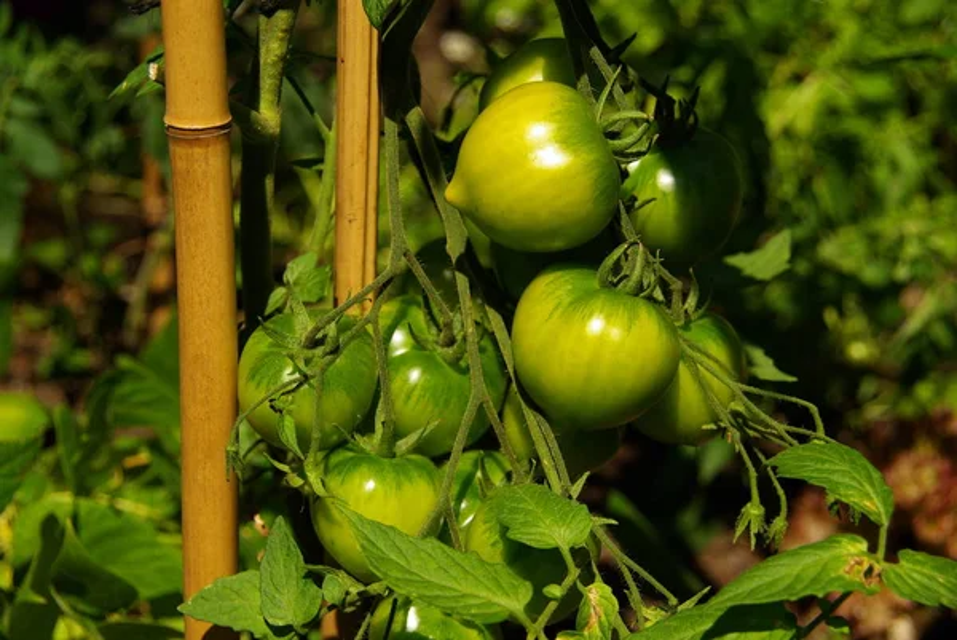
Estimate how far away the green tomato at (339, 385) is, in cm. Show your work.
Endpoints: (238, 381), (376, 381)
Actual span ≈ 4.8 cm
Span in the image = 376 - 238 = 138 px
Focal length ≈ 3350 px
Distance = focal length × actual span / span in the image = 3350 × 4.8 / 138 = 116.5 cm
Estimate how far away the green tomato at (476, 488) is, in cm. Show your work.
Endpoints: (506, 459), (455, 518)
Actual span ≈ 2.7 cm
Span in the image = √((506 - 455)² + (518 - 459)²) = 78 px
Distance = focal length × actual span / span in the image = 3350 × 2.7 / 78 = 116.0 cm
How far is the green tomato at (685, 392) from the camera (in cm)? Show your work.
Endpoints: (727, 320), (665, 443)
Actual span ≈ 4.8 cm
Span in the image = √((727 - 665)² + (443 - 320)²) = 138 px
Distance = focal length × actual span / span in the image = 3350 × 4.8 / 138 = 116.5 cm
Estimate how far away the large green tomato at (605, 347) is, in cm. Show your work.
Endpoints: (511, 347), (679, 347)
Actual span ≈ 5.7 cm
Span in the image = 679 - 511 = 168 px
Distance = focal length × actual span / span in the image = 3350 × 5.7 / 168 = 113.7 cm
